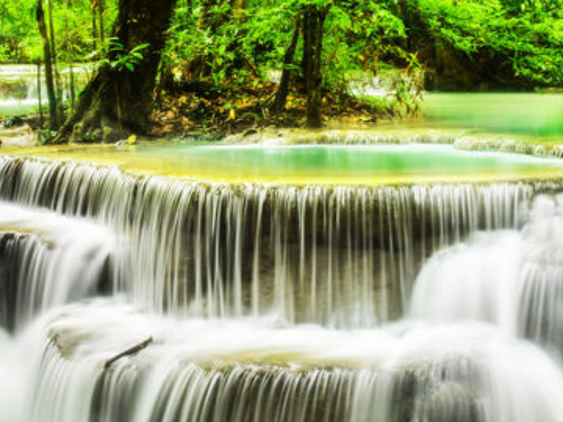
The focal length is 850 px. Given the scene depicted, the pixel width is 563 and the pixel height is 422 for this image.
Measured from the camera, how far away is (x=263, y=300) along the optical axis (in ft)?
20.4

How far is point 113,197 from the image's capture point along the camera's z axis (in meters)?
7.41

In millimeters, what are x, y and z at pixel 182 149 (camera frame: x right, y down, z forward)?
(-1100, -687, 9689)

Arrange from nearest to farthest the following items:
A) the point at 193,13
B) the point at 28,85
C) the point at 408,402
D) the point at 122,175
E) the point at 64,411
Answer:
the point at 408,402 < the point at 64,411 < the point at 122,175 < the point at 193,13 < the point at 28,85

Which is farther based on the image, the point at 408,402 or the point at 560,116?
the point at 560,116

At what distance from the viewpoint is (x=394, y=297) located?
6.01 m

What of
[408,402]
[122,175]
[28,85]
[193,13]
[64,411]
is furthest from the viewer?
[28,85]

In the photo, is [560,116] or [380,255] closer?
[380,255]

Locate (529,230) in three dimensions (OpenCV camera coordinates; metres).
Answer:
(1.80, 0.14, 6.02)

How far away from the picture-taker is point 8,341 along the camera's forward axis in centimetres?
701

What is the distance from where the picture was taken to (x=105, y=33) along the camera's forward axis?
11.6 metres

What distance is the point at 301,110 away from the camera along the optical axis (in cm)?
1159

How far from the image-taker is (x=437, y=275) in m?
5.99

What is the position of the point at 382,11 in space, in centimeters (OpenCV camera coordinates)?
(122, -239, 1020)

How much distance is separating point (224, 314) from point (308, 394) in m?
1.47

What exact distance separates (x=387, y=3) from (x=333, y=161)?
10.8ft

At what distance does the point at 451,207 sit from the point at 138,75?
5.85 m

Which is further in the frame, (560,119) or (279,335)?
(560,119)

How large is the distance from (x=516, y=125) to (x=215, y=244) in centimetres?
595

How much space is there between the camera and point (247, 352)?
551 cm

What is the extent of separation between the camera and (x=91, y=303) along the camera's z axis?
22.6ft

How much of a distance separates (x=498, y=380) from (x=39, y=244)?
12.9 feet

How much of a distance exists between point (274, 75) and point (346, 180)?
280 inches
